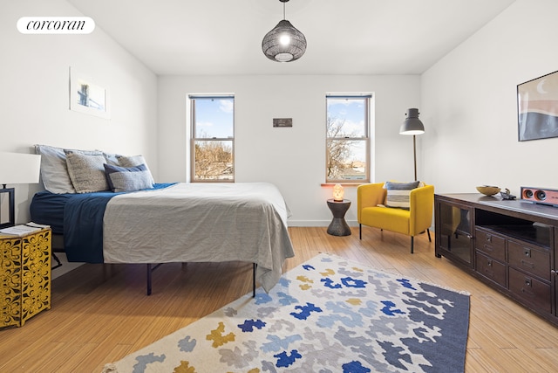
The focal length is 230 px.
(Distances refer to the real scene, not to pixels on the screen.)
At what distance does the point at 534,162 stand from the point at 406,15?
197 cm

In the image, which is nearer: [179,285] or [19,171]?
[19,171]

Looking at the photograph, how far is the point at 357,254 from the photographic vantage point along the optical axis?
2.81 m

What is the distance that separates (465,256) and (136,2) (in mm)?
4159

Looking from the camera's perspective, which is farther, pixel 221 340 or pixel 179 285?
pixel 179 285

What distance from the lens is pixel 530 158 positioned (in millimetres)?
2281

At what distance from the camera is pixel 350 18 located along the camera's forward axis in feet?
8.70

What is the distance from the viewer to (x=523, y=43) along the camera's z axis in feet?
7.60

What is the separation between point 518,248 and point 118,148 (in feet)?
14.1

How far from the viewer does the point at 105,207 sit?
5.96 feet

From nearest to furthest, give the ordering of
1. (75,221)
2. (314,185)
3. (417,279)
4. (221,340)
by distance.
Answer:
(221,340), (75,221), (417,279), (314,185)

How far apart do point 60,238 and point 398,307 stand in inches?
106

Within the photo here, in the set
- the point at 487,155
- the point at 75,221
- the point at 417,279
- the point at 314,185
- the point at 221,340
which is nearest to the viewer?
the point at 221,340

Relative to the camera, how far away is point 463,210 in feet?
7.63

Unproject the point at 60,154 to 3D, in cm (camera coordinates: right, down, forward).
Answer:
(-201, -30, 216)

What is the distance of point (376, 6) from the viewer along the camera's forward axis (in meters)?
2.46

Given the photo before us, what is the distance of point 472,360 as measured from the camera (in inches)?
49.4

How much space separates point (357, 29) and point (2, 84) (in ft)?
11.3

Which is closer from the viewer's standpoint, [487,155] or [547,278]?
[547,278]

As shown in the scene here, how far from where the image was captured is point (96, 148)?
278 centimetres

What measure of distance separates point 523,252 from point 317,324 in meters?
1.59

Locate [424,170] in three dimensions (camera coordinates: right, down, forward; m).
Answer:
(2.52, -0.27, 4.08)

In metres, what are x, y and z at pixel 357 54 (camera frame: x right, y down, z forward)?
(1.15, -1.93, 3.45)
